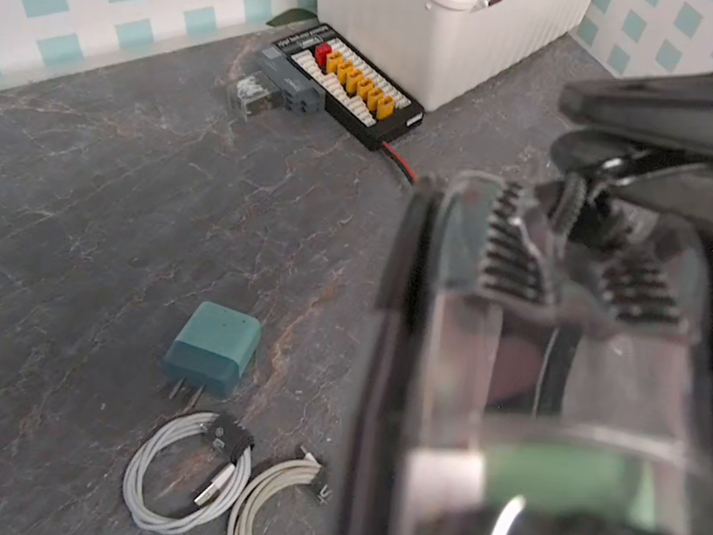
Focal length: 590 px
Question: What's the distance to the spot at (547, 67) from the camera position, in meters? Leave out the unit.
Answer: 0.662

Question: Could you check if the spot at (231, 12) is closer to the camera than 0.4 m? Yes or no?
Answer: No.

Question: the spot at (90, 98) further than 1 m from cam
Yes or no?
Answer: No.

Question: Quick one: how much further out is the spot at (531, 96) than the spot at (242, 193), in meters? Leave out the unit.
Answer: 0.115

